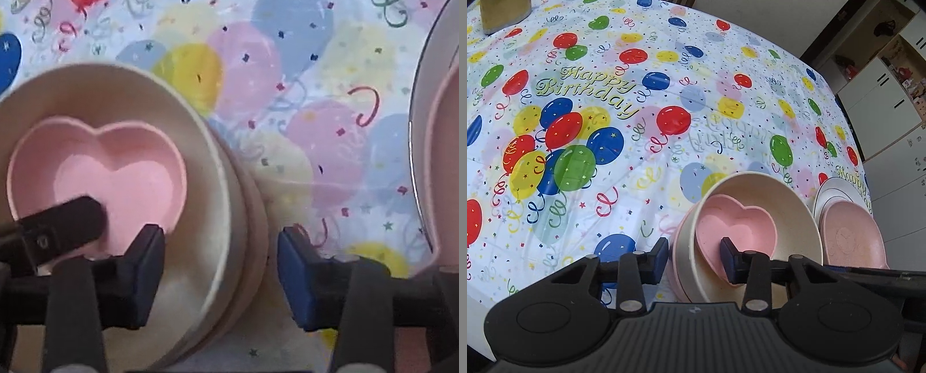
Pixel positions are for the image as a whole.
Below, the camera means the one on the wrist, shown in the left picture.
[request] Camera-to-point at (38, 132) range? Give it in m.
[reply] Roughly 0.163m from the viewpoint.
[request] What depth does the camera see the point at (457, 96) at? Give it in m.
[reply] 0.165m or so.
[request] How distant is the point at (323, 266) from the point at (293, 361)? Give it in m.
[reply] 0.121m or so.
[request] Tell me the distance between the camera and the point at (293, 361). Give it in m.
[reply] The point at (293, 361) sits about 0.208m away.
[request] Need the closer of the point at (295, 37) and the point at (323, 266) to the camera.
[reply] The closer one is the point at (323, 266).
